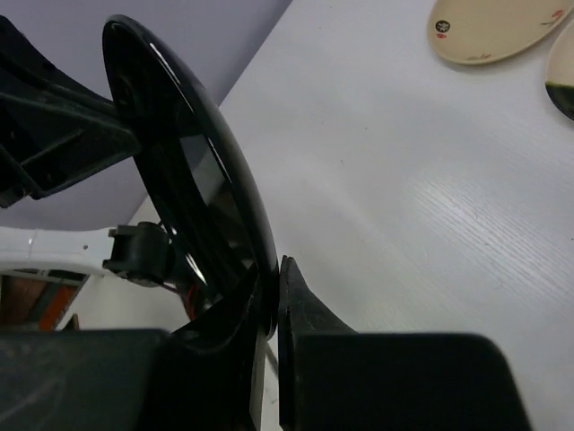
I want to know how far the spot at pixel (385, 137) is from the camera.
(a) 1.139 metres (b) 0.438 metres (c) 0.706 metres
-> b
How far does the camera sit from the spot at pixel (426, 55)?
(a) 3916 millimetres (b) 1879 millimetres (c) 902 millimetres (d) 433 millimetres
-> d
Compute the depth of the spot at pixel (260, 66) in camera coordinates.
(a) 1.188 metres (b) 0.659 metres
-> b
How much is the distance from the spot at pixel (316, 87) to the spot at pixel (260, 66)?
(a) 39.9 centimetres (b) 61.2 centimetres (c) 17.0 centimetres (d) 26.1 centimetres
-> c
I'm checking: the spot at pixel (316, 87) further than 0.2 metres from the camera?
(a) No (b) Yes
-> b
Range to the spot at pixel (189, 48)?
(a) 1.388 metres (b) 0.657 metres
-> b
